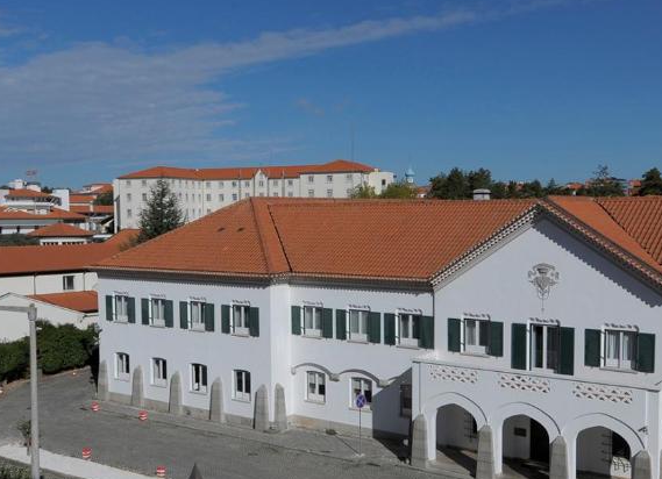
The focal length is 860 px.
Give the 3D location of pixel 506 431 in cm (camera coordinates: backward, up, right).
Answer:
(-2915, -656, 597)

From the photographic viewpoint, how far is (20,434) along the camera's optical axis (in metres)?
33.0

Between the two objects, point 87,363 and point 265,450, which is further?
point 87,363

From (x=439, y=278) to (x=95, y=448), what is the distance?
1401cm

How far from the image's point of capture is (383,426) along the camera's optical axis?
3168 cm

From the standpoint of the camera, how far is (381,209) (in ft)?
118

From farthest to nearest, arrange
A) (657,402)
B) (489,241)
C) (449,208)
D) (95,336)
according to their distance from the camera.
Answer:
(95,336), (449,208), (489,241), (657,402)

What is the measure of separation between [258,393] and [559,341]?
39.5 feet

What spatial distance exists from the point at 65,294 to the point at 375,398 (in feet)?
84.0

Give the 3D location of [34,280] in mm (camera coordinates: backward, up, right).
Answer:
(-49920, -2435, -17452)

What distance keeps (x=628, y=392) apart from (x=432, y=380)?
6488 millimetres

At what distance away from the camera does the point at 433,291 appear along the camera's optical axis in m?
29.9

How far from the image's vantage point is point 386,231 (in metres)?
34.2

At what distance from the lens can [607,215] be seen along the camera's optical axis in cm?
2907

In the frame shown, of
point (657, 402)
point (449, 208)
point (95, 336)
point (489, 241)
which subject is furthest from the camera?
point (95, 336)

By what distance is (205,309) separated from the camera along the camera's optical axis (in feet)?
115

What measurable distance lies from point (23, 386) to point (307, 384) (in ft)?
55.0

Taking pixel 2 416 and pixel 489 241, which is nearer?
pixel 489 241

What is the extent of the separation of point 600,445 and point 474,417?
4.03 meters

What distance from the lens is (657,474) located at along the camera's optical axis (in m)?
23.6

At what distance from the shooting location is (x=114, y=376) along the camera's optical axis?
3845cm

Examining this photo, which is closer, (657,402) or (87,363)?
(657,402)

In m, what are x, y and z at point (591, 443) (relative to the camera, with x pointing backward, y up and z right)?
(-27.36, -6.52, 8.30)
